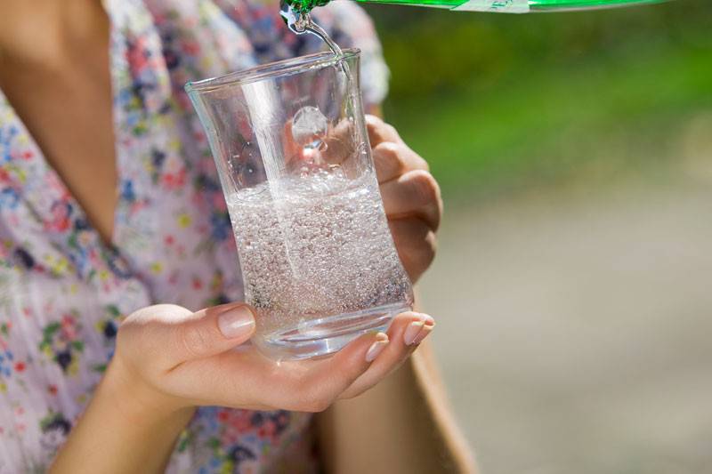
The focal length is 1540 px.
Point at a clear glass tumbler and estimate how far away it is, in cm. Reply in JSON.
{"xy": [303, 202], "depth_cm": 61.3}
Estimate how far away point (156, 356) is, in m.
0.633
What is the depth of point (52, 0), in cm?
86.6
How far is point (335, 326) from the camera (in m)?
0.616
